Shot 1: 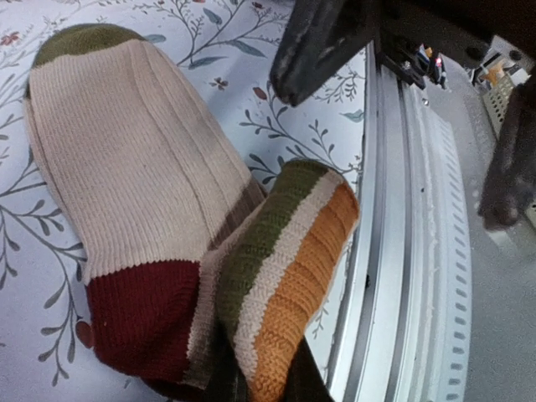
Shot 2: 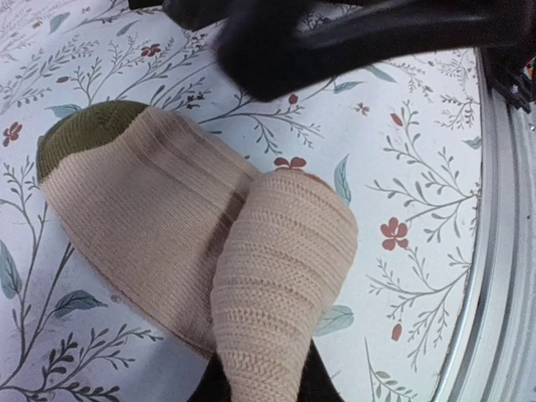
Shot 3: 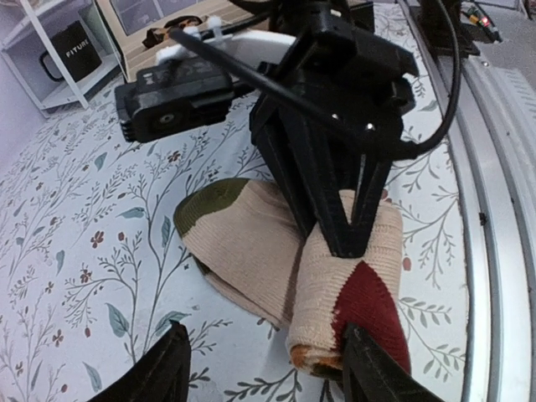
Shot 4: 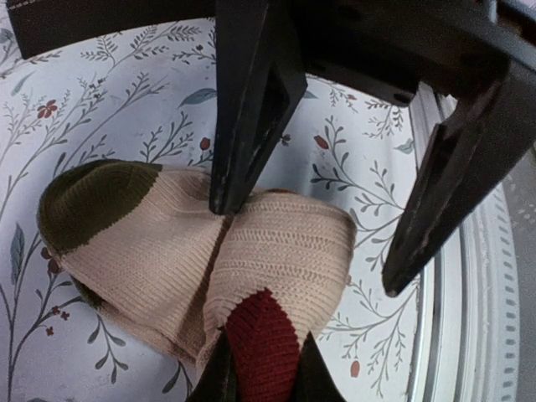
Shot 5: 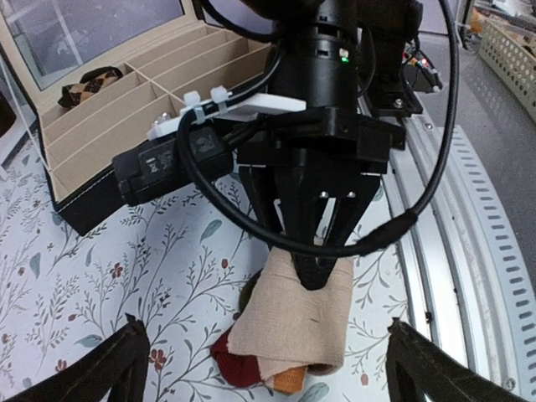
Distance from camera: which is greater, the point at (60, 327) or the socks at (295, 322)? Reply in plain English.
The farther one is the point at (60, 327).

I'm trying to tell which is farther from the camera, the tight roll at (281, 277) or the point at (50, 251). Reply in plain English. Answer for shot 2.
The point at (50, 251), it's more distant.

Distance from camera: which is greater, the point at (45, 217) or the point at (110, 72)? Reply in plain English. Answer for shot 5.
The point at (110, 72) lies farther out.

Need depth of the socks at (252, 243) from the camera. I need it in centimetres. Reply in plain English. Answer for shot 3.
Roughly 16.9cm.

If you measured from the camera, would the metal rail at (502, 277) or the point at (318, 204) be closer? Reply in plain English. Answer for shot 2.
It looks like the point at (318, 204) is nearer.

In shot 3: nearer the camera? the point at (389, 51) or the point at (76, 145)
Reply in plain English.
the point at (389, 51)

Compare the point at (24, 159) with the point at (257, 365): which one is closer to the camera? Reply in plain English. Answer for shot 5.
The point at (257, 365) is nearer the lens.

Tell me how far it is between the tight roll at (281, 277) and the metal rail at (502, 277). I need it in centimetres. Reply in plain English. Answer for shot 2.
Just about 16.4cm.

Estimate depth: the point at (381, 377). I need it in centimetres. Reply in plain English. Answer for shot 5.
Its depth is about 15.5cm.

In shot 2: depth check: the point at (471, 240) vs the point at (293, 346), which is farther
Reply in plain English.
That would be the point at (471, 240).

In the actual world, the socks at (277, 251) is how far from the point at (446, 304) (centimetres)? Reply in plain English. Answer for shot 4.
I'd say 13.2cm.

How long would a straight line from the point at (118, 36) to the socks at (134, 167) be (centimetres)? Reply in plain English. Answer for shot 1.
The distance is about 7.5cm.

